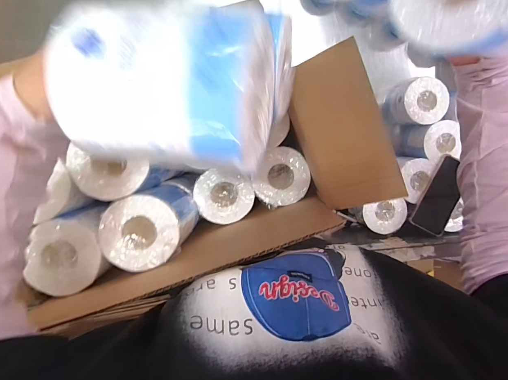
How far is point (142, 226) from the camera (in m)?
0.38
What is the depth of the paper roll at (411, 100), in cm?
66.9
